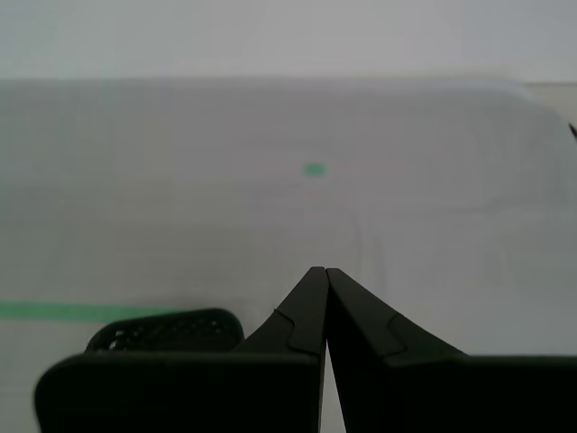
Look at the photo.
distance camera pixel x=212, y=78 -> around 50.6 cm
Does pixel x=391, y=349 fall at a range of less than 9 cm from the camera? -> yes
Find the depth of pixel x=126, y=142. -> around 43.9 cm
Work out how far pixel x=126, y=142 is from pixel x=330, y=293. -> around 43.1 cm
